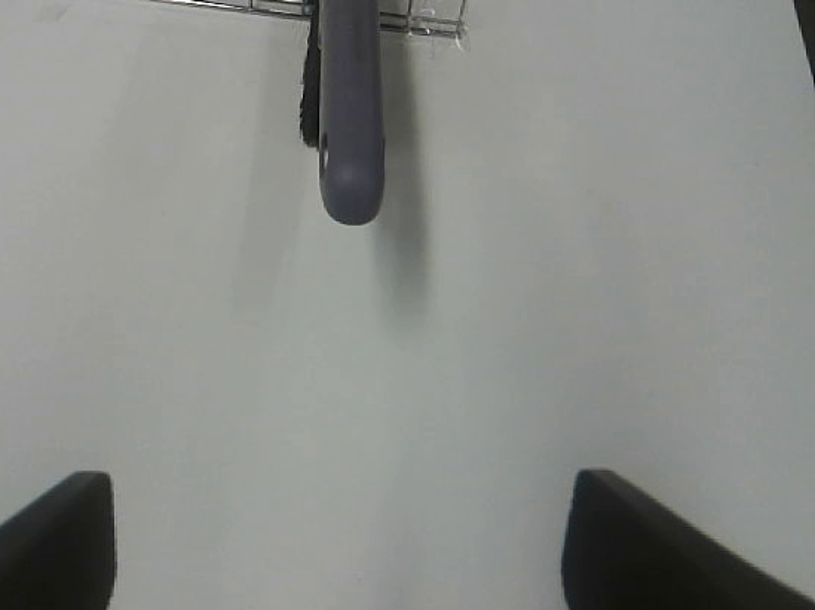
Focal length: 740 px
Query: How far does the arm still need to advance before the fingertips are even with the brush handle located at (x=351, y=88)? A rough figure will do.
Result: 24 cm
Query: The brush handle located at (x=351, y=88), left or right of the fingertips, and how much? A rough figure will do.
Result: right: 1 cm
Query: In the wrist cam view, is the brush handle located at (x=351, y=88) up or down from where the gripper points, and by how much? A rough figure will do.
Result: up: 6 cm
